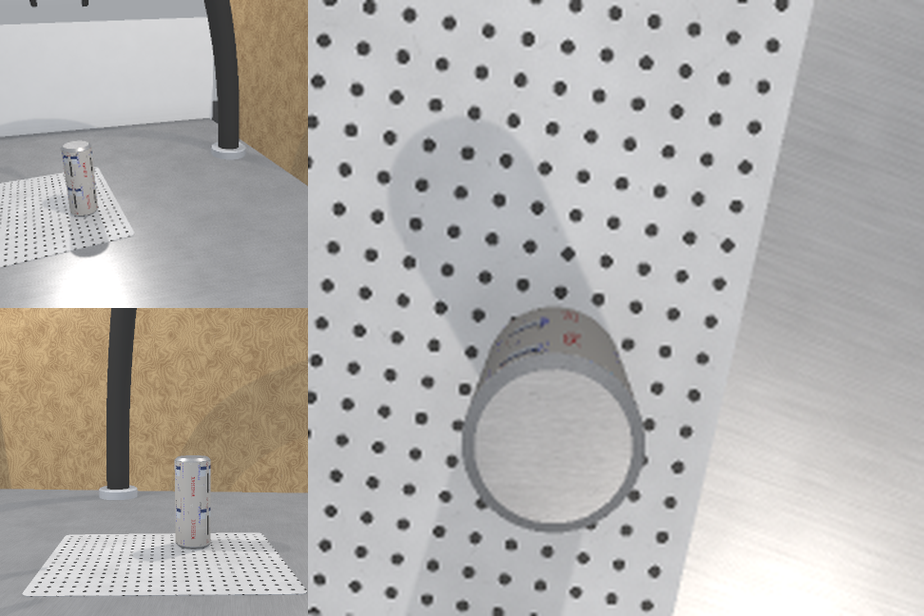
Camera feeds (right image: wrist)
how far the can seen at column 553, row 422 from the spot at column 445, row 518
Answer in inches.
Looks like 6.1 inches.
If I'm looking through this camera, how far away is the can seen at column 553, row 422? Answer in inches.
The can seen at column 553, row 422 sits about 13.5 inches away.
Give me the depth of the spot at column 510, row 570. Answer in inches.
19.1 inches or so.
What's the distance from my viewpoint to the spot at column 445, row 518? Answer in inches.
Around 18.9 inches.
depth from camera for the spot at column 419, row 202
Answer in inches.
About 18.4 inches.
